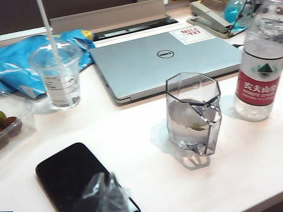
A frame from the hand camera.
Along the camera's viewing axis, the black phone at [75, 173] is 40.0 cm out.
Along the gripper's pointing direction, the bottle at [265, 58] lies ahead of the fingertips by 31.5 cm.
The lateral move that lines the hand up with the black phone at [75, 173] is 7.4 cm left.
